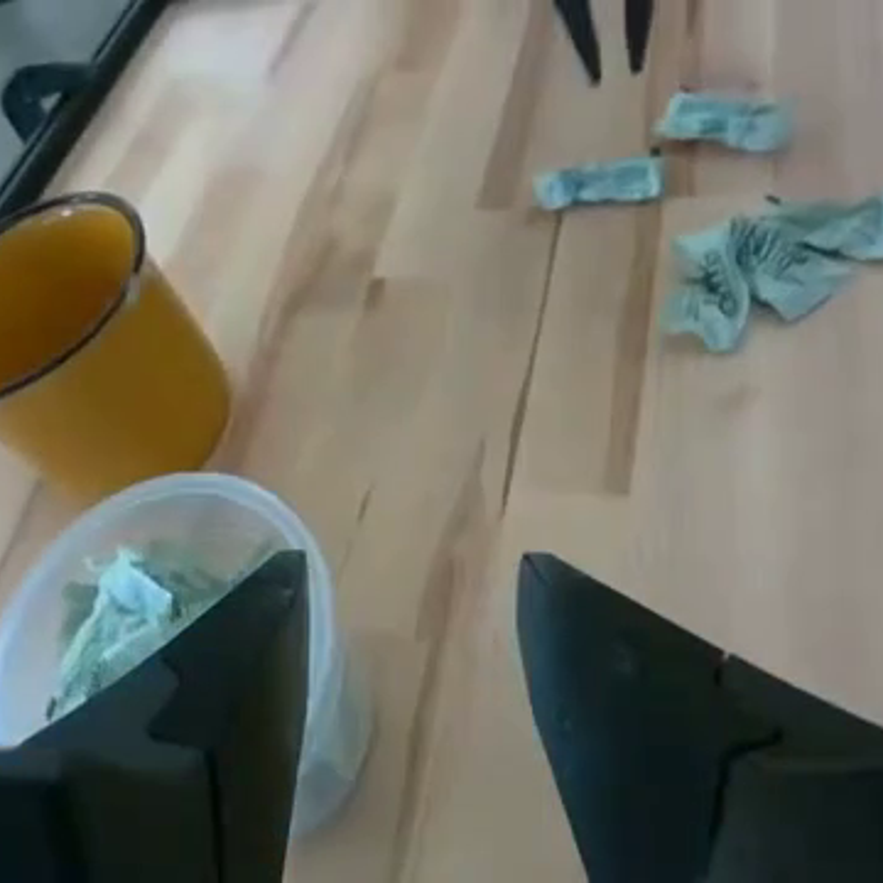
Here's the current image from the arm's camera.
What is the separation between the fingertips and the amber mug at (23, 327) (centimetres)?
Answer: 30.1 centimetres.
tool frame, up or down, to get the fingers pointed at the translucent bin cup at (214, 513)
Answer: Down.
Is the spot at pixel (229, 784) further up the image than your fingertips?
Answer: No.
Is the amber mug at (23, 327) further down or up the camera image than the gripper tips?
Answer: Up.
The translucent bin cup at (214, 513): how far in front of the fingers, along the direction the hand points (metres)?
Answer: 0.117 metres.
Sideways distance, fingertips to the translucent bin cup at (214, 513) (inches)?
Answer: Left by 1.9 inches.
